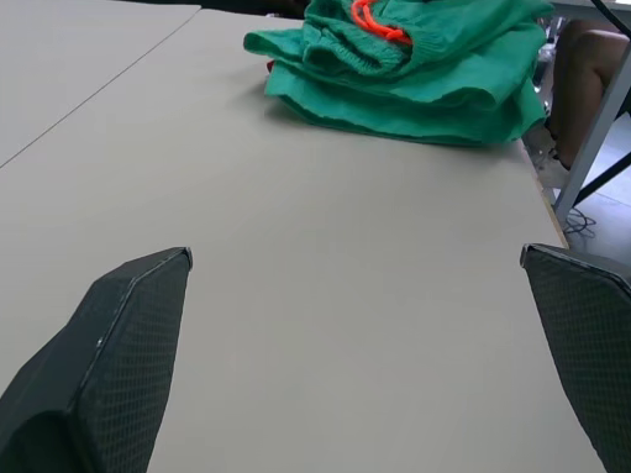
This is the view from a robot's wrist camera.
> whether pixel (315, 12) is farther from the viewer than pixel (106, 315)
Reply YES or NO.
YES
> Guess how far pixel (510, 29) is from the lens.
about 430 mm
> What's the distance between pixel (510, 29) and the shorts at (403, 63)?
about 111 mm
> So how far away from us is the shorts at (403, 63) in this picture?
about 405 mm
> Has pixel (103, 104) got more than 300 mm of space between it and the camera? Reply YES or NO.
YES
> Which sits in front relative to the camera, pixel (621, 85) or pixel (327, 42)?
pixel (327, 42)
> What depth does the camera see pixel (377, 42) at?
about 409 mm
> For the log: distance between pixel (327, 42) and pixel (377, 42)?
about 42 mm
